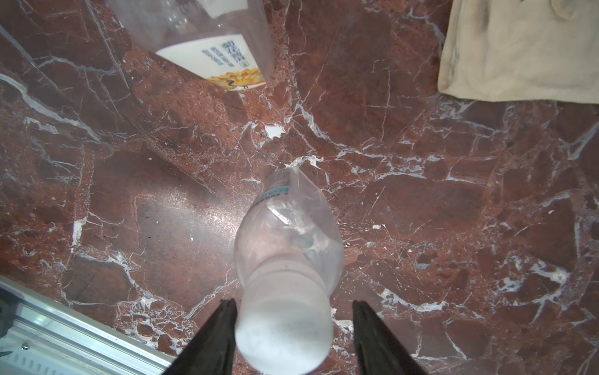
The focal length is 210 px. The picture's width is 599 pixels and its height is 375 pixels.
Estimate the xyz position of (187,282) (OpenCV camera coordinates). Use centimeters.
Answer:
(-13.6, 11.4, 27.5)

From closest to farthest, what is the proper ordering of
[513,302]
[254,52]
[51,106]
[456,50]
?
[254,52] < [456,50] < [51,106] < [513,302]

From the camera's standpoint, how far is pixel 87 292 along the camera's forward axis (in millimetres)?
283

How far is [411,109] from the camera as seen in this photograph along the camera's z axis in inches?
8.54

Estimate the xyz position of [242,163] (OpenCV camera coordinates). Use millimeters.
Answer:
(-56, -27, 235)

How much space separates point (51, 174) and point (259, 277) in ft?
1.016

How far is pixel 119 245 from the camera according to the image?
0.264 m

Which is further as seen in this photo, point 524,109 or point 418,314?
point 418,314

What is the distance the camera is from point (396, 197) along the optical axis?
0.789 ft

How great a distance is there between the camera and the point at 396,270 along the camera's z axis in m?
0.264

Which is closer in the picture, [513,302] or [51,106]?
[51,106]

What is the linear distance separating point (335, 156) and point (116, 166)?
0.808ft

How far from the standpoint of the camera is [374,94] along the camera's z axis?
0.214 metres

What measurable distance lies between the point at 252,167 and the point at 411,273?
0.231 m

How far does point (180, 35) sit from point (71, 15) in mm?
220

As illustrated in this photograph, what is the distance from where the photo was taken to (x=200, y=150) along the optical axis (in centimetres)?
23.2

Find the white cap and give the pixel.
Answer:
[284, 335]

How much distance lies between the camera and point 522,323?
27.9cm
